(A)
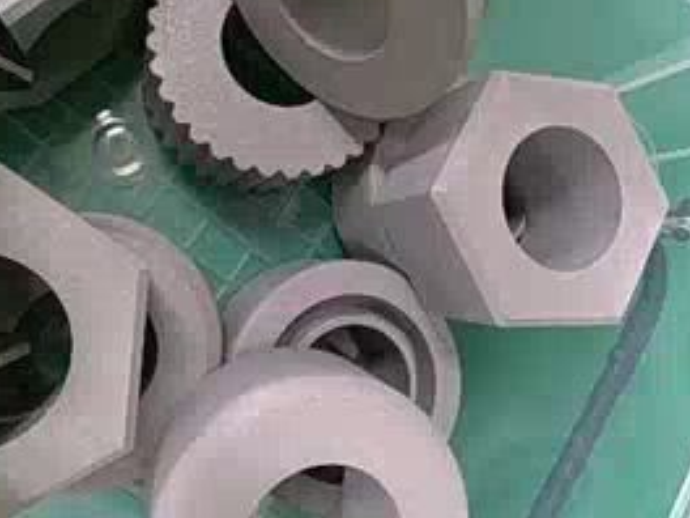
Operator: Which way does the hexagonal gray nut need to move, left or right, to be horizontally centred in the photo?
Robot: left
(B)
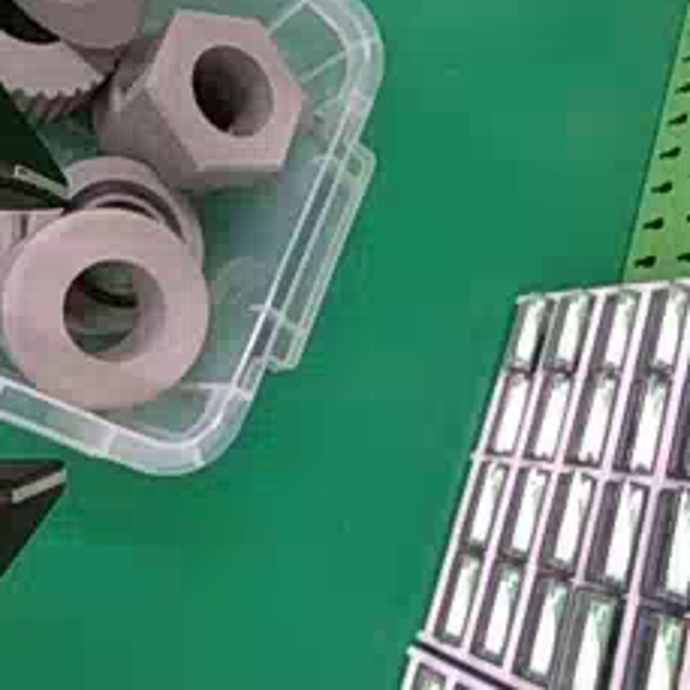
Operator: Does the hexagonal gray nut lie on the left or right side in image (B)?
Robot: left
